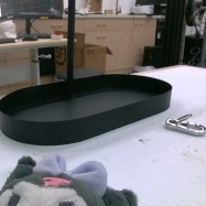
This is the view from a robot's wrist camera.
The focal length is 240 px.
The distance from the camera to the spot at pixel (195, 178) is 228 mm.
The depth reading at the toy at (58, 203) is 115 mm.
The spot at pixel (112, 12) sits 3237 mm from the camera.
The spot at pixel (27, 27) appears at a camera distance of 1946 mm.
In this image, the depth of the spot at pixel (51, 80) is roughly 2665 mm.
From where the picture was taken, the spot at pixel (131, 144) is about 281 mm away.
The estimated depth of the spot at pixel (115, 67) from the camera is 3211 mm.
